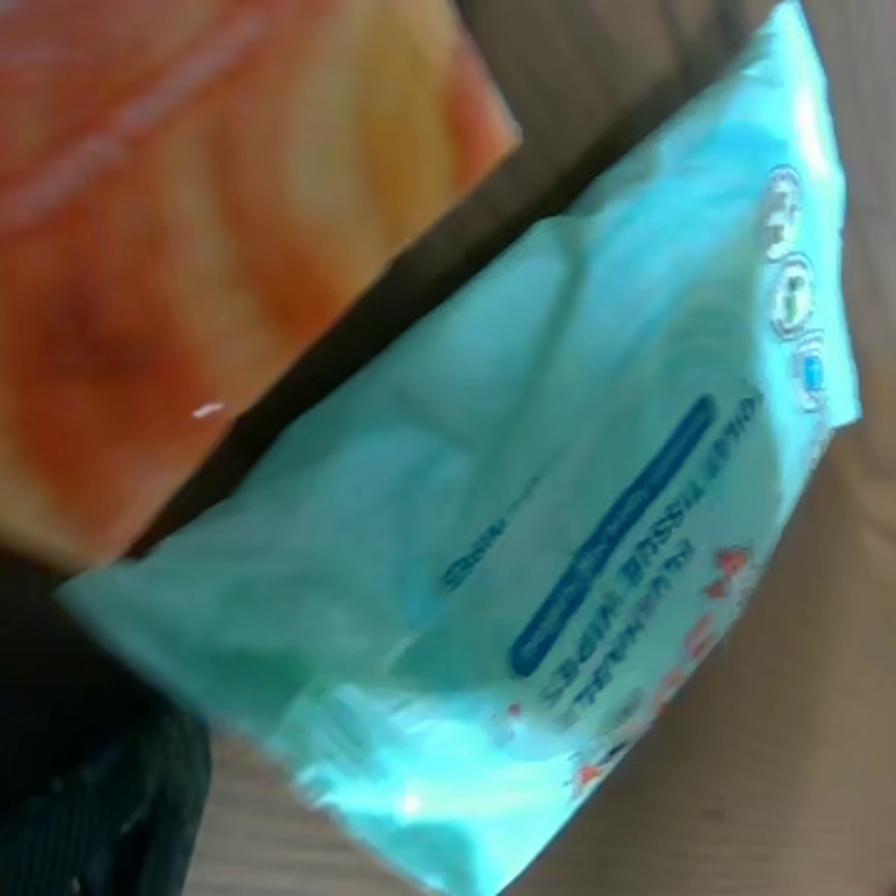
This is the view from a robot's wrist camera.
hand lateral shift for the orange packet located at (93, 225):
1.2 in left
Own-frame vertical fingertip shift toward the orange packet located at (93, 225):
up
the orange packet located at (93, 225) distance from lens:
2.0 in
